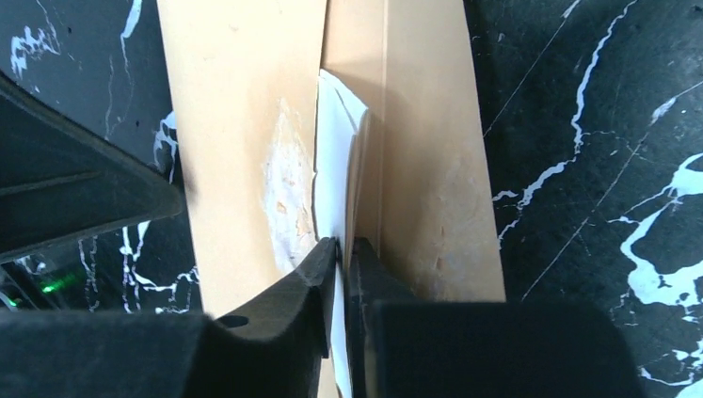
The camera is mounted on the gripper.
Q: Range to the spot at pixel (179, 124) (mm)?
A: 189 millimetres, roughly.
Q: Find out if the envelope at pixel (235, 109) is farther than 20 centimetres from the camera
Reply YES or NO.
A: NO
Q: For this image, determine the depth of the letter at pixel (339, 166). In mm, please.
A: The letter at pixel (339, 166) sits about 137 millimetres away.
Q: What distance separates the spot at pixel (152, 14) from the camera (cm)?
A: 18.0 centimetres from the camera.
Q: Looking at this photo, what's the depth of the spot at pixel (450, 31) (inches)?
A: It's 4.6 inches away.
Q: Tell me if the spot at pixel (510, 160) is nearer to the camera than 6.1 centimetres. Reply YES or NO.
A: NO
